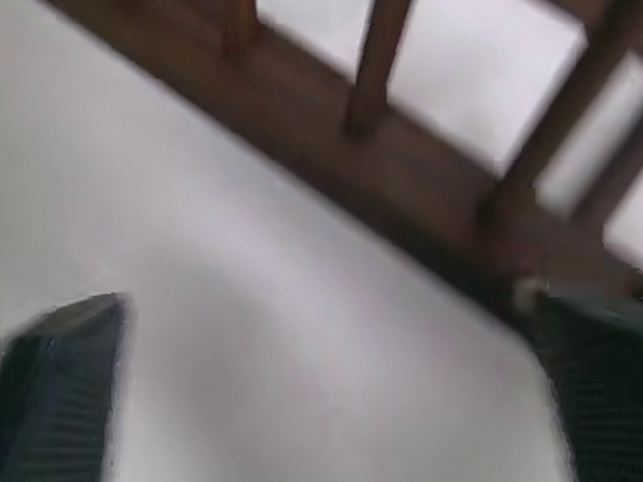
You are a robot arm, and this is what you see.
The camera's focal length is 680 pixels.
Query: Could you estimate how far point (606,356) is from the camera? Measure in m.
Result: It's about 0.082 m away.
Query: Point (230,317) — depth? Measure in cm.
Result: 16.3 cm or so.
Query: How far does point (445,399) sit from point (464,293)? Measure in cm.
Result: I'd say 2.7 cm.
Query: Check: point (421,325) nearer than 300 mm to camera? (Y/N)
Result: Y
